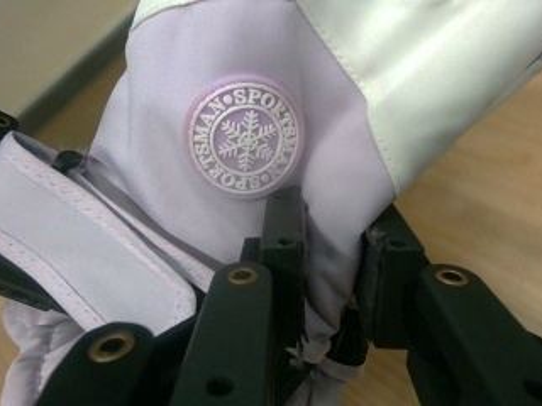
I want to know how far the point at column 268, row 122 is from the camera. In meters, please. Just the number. 0.087
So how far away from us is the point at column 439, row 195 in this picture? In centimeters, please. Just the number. 20.6
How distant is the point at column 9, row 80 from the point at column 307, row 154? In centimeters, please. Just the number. 37.4
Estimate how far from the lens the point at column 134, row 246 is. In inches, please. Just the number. 3.4
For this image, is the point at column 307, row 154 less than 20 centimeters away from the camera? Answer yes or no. yes
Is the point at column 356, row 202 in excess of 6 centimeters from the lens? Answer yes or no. yes
